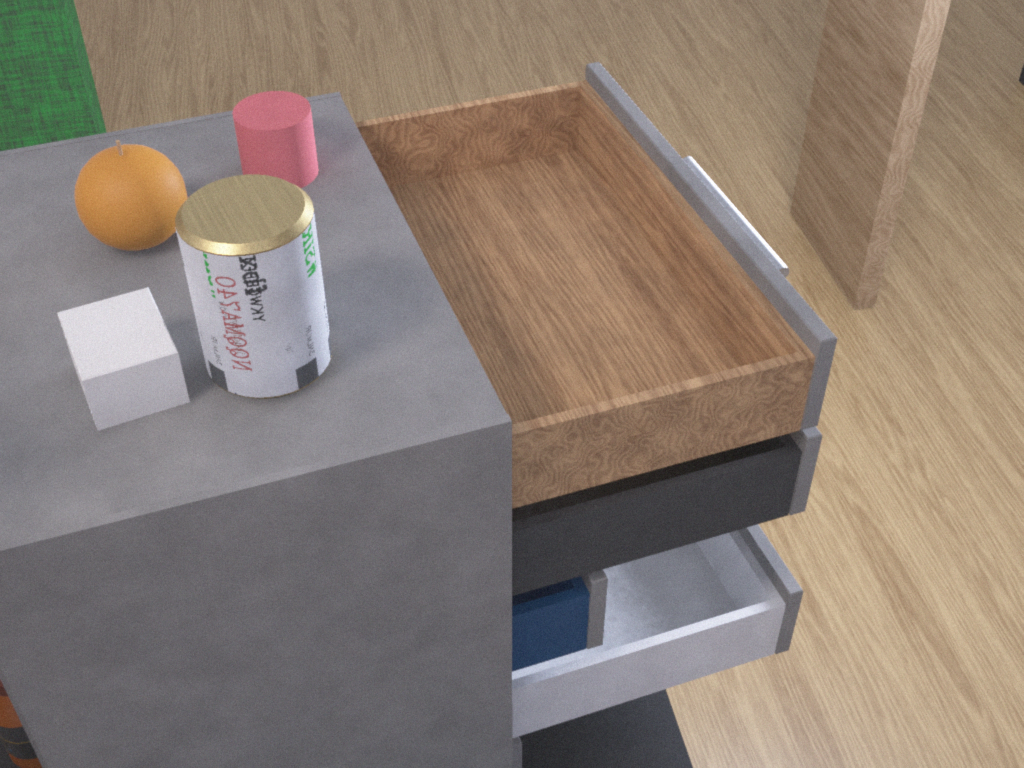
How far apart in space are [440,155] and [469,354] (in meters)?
0.331

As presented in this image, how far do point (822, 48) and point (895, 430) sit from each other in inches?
31.35

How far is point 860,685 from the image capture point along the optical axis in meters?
1.878

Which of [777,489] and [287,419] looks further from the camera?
[777,489]

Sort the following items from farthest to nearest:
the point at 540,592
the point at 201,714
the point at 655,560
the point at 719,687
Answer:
the point at 719,687 > the point at 655,560 > the point at 540,592 > the point at 201,714

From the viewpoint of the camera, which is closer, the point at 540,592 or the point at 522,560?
the point at 522,560

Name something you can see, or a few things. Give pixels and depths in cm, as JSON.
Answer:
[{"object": "box", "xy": [124, 358], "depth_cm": 68.9}, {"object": "cylinder", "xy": [276, 136], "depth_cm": 85.0}]

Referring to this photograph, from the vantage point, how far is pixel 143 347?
69.6cm

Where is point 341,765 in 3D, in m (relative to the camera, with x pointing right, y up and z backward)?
(-0.119, -0.267, -0.873)

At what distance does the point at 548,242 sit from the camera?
97.8 cm

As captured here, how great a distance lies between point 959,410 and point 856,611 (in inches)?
21.41

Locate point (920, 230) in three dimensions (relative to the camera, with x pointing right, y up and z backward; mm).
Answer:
(899, 338, -2747)

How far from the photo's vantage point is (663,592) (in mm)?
1050

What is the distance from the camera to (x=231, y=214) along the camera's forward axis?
26.31 inches

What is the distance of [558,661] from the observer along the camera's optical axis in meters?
0.999

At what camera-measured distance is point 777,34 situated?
3431 mm

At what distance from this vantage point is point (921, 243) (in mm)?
2711

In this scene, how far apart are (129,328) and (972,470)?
1829 mm
